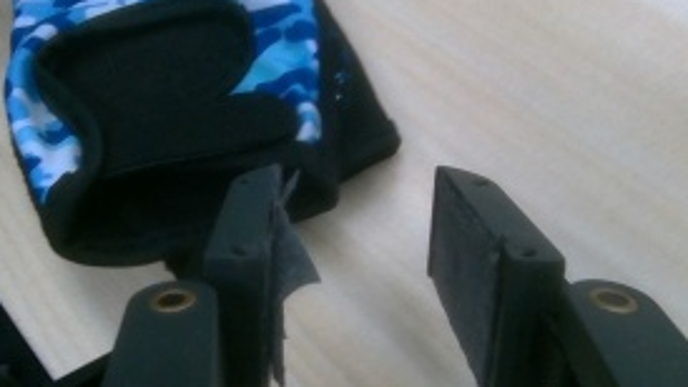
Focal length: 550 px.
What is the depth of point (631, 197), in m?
0.14
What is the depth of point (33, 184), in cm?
12.1
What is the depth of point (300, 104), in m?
0.12
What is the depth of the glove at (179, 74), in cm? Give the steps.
Real size ≈ 8.4 cm
Endpoints: (10, 123), (338, 29)
Size in pixels = √((338 − 10)² + (123 − 29)²) = 341 px
Depth = focal length × real size / size in pixels = 550 × 8.4 / 341 = 13.5 cm
